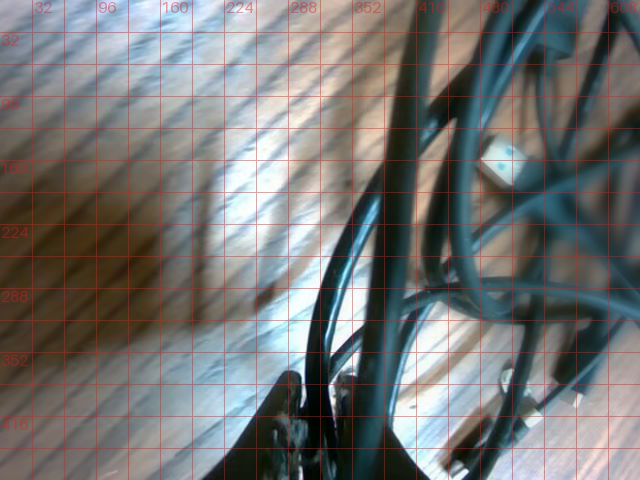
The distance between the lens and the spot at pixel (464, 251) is 0.09m.
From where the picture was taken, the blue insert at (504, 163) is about 0.13m away.
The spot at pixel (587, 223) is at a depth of 0.14m.
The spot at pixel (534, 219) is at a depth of 0.14m.
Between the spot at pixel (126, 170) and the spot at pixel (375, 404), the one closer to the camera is the spot at pixel (375, 404).
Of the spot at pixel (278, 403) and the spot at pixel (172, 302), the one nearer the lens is the spot at pixel (278, 403).
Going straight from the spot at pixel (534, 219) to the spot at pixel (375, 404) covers 0.11m.
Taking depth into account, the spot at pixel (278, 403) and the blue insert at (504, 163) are 0.10m apart.
